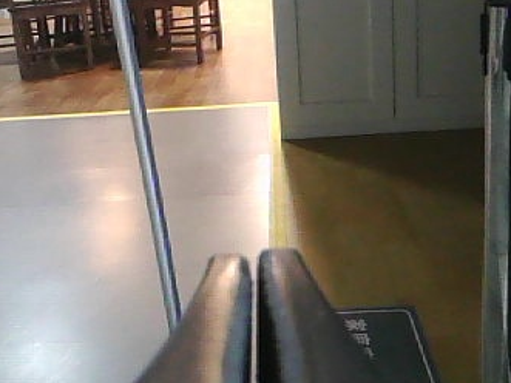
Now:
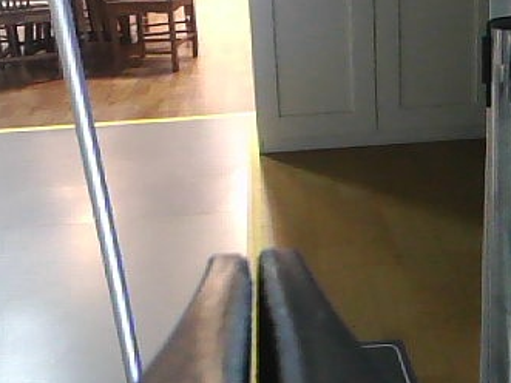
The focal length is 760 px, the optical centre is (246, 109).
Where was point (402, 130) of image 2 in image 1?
[418, 118]
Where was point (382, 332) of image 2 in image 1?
[395, 299]
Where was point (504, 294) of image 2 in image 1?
[499, 241]
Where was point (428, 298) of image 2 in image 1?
[439, 270]
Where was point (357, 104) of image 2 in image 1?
[375, 93]
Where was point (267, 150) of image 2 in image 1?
[289, 137]
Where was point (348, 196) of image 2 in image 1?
[365, 179]
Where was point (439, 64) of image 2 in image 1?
[455, 55]
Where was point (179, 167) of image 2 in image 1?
[205, 152]
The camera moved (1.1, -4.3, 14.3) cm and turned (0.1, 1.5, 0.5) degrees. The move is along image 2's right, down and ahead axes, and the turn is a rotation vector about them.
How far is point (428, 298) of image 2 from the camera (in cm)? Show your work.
Same point in image 1: (439, 270)
Lens distortion: small
Without the rotation = (439, 270) rotated by (-0.1, -1.5, -0.5) degrees = (419, 269)
Disparity in y = 269 - 298 = -29 px
Pixels from centre = 269 - 109 = 160 px
Depth = (focal length * move down - pixels from centre * move ahead) / disparity = (760 * (-4.3) - 160 * 14.3) / (-29) = (-3268 - 2288) / (-29) = -5556 / (-29) = 191.6 cm
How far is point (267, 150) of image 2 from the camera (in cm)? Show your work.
Same point in image 1: (289, 137)
Lens distortion: small
Without the rotation = (289, 137) rotated by (-0.1, -1.5, -0.5) degrees = (269, 138)
Disparity in y = 138 - 150 = -12 px
Pixels from centre = 138 - 109 = 29 px
Depth = (focal length * move down - pixels from centre * move ahead) / disparity = (760 * (-4.3) - 29 * 14.3) / (-12) = (-3268 - 414.7) / (-12) = -3682.7 / (-12) = 306.9 cm
